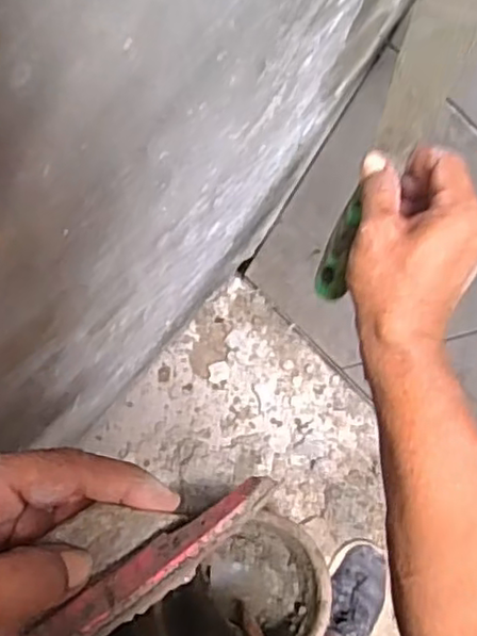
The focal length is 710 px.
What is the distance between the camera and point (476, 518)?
381mm

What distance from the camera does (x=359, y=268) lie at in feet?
1.488

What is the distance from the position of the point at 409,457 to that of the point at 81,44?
0.321 meters

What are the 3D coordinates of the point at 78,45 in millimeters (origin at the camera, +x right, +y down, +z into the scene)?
(-34, -57, 153)

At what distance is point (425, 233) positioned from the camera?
44.0 centimetres

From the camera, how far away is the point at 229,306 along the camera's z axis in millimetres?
1326

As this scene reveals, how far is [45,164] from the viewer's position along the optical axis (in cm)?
18.3

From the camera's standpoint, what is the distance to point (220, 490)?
1328 mm

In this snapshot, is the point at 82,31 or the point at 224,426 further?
the point at 224,426

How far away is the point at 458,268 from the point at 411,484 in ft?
0.448

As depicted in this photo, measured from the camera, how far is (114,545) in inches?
11.81

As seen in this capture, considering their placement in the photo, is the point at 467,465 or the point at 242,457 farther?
the point at 242,457

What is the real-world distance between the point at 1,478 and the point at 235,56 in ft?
0.597

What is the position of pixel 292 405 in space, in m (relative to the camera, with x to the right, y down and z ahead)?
(0.102, 0.169, 1.348)

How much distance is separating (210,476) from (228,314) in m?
0.304

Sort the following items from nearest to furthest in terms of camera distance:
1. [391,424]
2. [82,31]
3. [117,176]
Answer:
1. [82,31]
2. [117,176]
3. [391,424]

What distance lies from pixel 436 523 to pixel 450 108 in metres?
0.311

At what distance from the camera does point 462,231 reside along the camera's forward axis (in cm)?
43.9

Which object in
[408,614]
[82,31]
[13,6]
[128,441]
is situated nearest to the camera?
[13,6]

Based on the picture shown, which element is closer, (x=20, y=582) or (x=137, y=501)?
(x=20, y=582)

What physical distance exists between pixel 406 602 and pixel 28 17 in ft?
1.182

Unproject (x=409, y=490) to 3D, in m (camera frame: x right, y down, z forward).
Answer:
(0.098, 0.099, 0.403)

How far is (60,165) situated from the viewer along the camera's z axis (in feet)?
0.624
